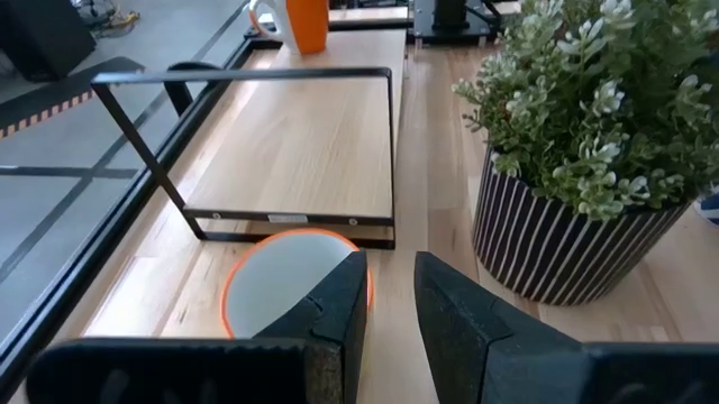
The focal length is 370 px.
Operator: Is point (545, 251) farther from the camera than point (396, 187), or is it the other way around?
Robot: point (396, 187)
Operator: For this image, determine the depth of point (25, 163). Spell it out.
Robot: two hundred four centimetres
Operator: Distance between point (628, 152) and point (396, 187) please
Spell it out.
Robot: twenty-four centimetres
